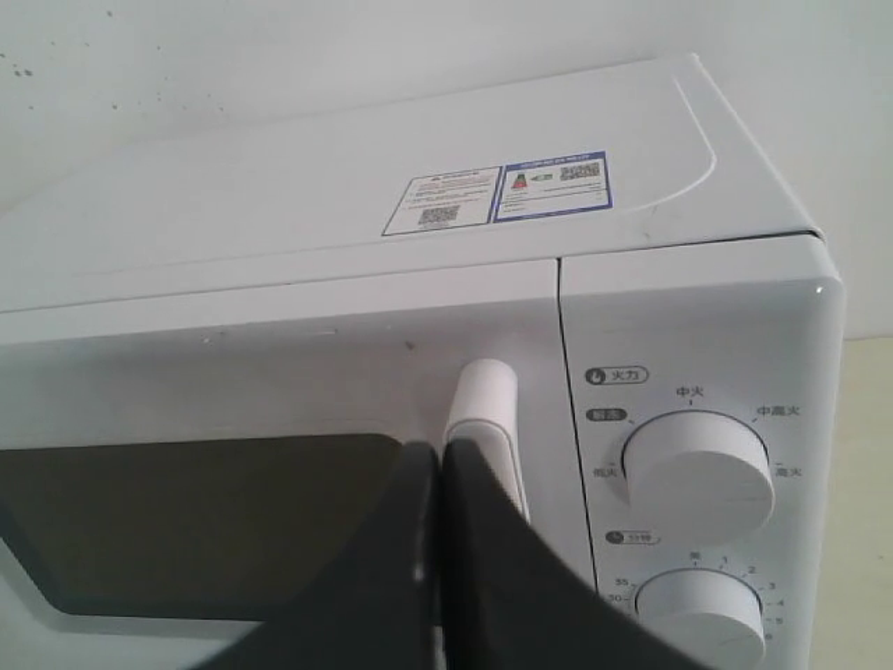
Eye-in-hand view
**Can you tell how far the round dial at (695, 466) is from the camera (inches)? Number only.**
8.8

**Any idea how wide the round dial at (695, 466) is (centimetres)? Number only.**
4.4

